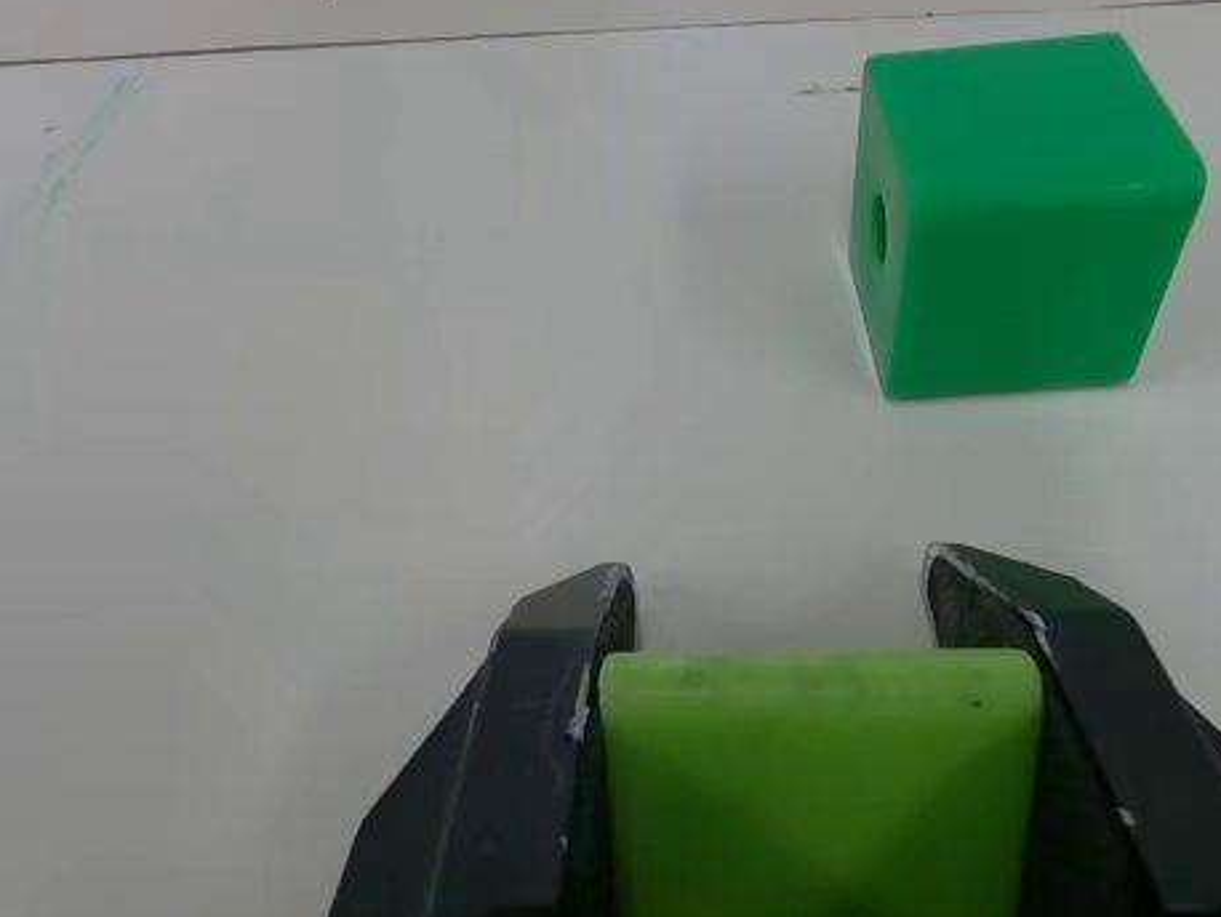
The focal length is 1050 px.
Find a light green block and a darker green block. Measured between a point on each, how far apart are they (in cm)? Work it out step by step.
Light green block: at (819, 833), depth ~ 6.9 cm
Darker green block: at (1019, 211), depth ~ 10.5 cm
Difference across the image ~ 5.7 cm
Depth difference = 10.5 - 6.9 = 3.6 cm
Straight-line distance = sqrt(difference across the image**2 + depth difference**2) = sqrt(5.7**2 + 3.6**2) = 6.7 cm
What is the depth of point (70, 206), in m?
0.16
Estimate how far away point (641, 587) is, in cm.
11.0
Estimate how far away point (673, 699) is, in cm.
6.7
